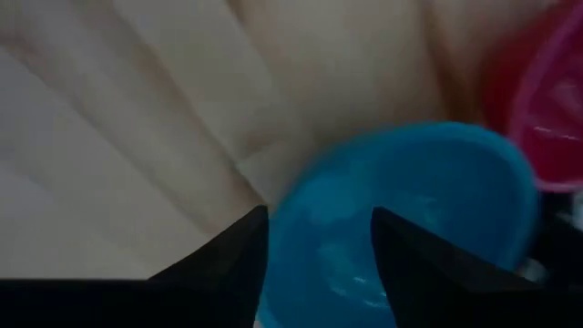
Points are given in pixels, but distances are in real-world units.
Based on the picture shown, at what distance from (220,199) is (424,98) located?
0.136 metres

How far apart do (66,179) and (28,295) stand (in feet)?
0.503

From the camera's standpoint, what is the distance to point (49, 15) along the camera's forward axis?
4.86 inches

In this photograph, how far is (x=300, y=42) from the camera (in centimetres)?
14.7

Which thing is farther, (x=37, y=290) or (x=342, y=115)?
(x=342, y=115)

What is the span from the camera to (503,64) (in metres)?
0.165

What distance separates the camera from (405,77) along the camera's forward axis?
165 millimetres

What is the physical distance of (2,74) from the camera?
0.130 metres

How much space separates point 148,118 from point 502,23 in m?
0.196

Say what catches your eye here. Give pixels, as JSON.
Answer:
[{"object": "blue bowl", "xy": [411, 210]}]

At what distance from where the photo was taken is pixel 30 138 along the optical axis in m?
0.145

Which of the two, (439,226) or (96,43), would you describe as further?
(439,226)

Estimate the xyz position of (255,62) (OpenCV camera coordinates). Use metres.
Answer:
(-0.019, -0.051, 0.147)

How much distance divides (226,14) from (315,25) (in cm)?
4.3

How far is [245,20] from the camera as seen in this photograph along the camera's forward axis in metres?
0.138

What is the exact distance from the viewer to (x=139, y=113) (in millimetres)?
149

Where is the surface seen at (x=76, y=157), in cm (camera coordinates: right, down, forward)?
(-11.4, -0.4, 15.3)
